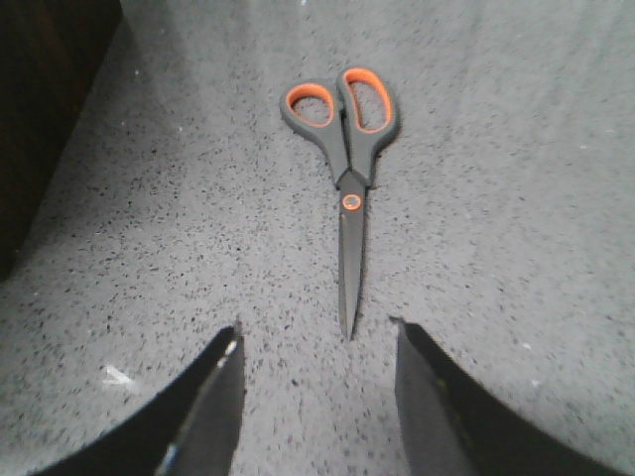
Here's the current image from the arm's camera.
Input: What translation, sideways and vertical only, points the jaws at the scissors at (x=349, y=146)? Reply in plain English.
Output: Slide 0.8 in to the right and 0.4 in up.
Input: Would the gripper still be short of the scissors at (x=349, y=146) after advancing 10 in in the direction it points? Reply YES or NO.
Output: NO
